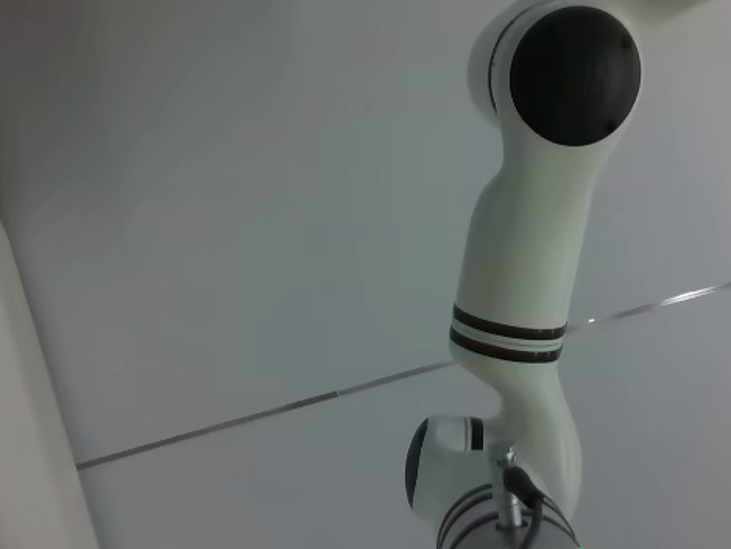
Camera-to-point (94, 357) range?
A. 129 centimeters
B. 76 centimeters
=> B
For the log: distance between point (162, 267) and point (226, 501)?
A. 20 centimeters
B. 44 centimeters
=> A
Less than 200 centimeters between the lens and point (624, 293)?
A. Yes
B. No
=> A
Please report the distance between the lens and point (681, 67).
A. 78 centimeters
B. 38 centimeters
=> A
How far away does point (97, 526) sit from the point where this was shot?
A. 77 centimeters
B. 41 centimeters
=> A
